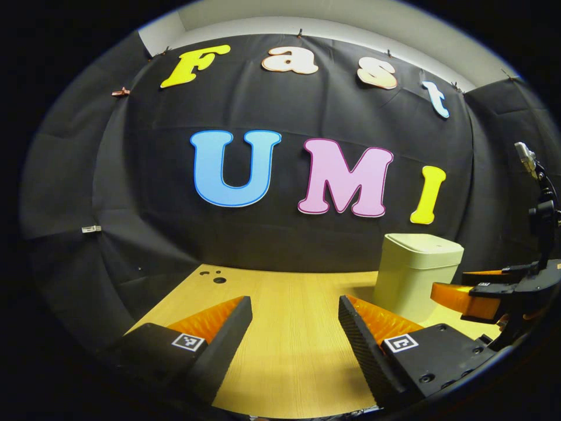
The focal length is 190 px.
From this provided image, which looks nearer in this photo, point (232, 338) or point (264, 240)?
point (232, 338)

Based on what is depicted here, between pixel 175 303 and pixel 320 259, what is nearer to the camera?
pixel 175 303

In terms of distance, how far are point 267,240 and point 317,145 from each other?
0.45 m

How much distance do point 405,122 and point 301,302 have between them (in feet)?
2.98

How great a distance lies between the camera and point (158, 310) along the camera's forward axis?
42.4 cm

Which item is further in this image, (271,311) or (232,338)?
(271,311)

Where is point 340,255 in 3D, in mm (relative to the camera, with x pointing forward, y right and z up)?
(736, 247, -213)

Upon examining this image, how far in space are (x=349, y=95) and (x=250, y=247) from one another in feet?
2.65

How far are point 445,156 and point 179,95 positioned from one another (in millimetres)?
1233

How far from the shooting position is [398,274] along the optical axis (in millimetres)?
368

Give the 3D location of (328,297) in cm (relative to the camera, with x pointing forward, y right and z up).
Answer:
(59.0, 16.1, -35.2)

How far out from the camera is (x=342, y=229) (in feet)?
2.29

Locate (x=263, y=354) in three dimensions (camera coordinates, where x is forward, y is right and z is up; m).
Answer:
(0.320, -0.055, -0.382)

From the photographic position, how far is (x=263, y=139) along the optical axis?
2.070 feet

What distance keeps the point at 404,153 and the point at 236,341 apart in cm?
82.3

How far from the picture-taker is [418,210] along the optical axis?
0.64 metres

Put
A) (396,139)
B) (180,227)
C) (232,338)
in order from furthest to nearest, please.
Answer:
(180,227) → (396,139) → (232,338)

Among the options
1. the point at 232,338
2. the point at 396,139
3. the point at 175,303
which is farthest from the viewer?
the point at 396,139

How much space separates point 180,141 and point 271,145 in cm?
36.4

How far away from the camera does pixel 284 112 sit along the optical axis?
61.0 cm

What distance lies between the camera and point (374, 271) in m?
0.77

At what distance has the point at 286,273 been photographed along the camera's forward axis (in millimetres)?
791

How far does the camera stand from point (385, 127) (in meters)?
0.60
